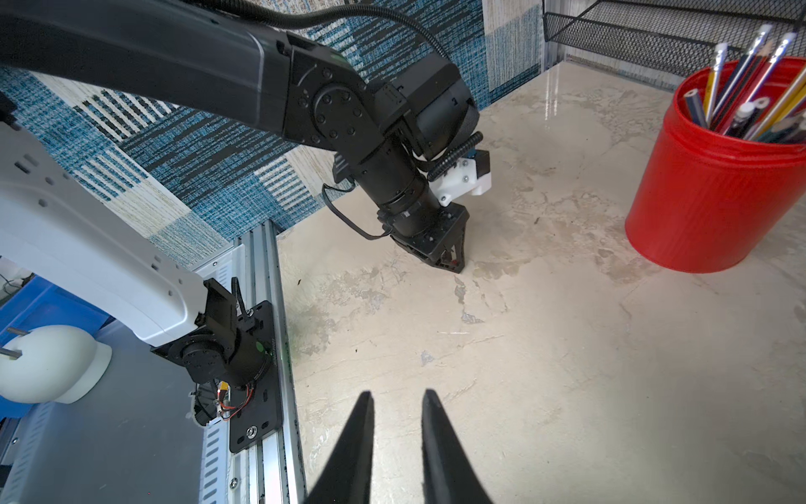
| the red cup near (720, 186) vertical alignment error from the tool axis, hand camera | 2.9 cm up. |
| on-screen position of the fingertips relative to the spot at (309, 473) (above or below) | Above. |
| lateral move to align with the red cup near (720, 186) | 25.7 cm right. |
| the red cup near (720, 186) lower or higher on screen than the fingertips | Higher. |
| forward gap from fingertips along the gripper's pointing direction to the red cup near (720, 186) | 16.4 cm. |
